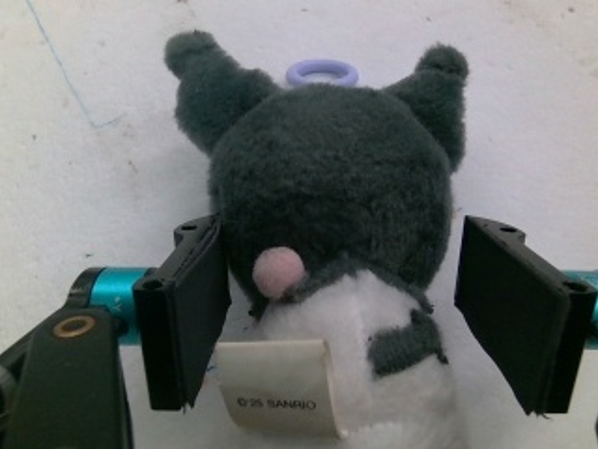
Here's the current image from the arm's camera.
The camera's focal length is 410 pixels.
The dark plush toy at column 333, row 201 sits 8.2 cm from the camera.
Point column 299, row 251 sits 8.3 cm from the camera.
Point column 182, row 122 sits 11.6 cm from the camera.
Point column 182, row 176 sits 14.6 cm from the camera.
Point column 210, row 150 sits 11.2 cm from the camera.
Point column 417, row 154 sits 9.0 cm from the camera.
